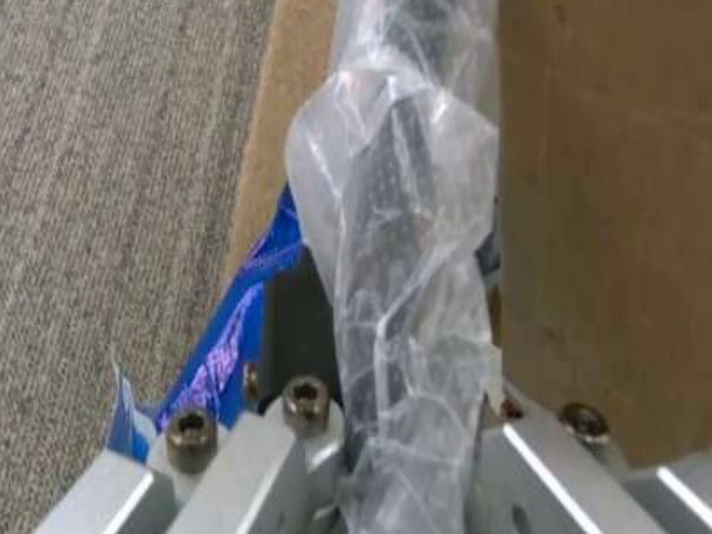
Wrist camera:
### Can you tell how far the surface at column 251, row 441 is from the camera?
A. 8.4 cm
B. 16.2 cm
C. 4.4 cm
A

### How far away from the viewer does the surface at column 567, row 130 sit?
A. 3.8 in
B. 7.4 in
A

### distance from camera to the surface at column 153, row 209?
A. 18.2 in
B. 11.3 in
A

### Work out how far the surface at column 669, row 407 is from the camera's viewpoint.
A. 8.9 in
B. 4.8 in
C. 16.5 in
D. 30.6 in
B

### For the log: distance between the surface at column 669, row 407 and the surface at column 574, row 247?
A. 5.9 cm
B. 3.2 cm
B

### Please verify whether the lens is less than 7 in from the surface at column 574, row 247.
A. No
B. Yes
B

